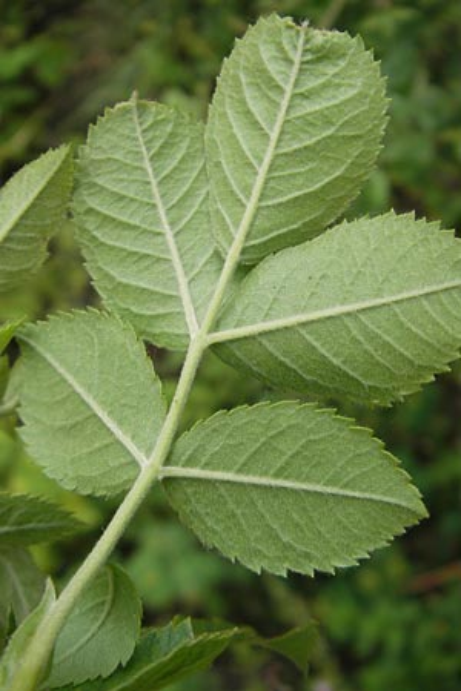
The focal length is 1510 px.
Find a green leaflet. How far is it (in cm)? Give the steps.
Position in the image: (288, 489)
Edge pixels: (162, 470), (423, 507)
Span in pixels = sqrt((423 - 162)^2 + (507 - 470)^2) = 264 px
True span ≈ 2.9 cm
Distance from the camera = focal length * true span / span in pixels = 1510 * 2.9 / 264 = 16.6 cm
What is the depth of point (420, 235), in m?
0.164
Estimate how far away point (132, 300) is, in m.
0.177
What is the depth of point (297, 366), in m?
0.169
